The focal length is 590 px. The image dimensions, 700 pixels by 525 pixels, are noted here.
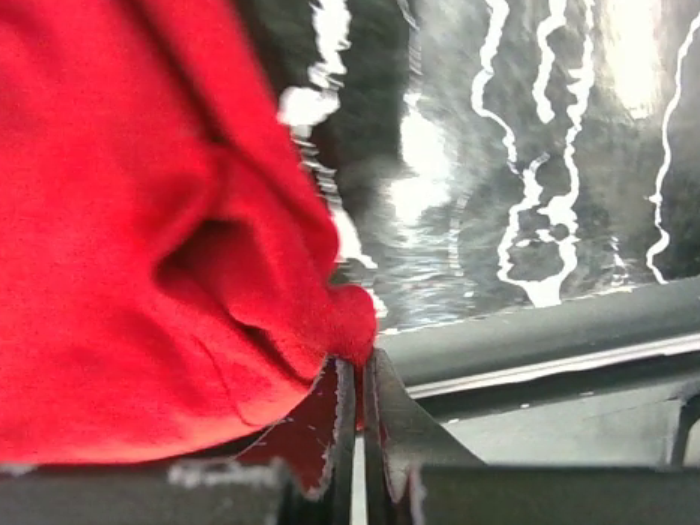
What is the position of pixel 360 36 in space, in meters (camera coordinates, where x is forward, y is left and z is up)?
(0.147, -0.003, 0.055)

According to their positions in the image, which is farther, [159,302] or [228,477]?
[159,302]

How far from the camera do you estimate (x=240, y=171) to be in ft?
0.46

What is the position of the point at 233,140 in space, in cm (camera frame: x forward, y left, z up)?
(14.0, 2.7, 2.9)

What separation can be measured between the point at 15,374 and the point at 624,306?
19.2cm

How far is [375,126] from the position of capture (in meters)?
0.16

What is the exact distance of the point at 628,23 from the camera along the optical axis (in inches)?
5.78

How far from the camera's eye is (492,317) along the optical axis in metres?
0.20

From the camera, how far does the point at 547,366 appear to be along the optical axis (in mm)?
219

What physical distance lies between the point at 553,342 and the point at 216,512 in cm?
20.2

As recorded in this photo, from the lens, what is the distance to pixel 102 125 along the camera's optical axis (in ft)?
0.43

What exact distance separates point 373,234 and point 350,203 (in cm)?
1.3

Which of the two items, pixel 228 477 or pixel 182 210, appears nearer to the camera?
pixel 228 477

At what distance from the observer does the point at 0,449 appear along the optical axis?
159 millimetres

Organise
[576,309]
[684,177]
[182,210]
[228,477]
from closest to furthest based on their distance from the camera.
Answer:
[228,477] < [182,210] < [684,177] < [576,309]

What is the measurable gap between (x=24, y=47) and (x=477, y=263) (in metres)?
0.13

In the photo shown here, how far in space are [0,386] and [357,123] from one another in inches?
4.53

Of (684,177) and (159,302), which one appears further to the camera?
(684,177)

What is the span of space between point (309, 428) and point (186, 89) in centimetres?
8.5

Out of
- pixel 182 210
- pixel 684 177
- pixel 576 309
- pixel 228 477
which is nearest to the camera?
pixel 228 477

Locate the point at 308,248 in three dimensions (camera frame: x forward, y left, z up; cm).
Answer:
(14.7, 1.0, 0.3)

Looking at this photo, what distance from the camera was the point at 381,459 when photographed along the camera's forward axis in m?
0.08

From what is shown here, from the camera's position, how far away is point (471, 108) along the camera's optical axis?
157 mm
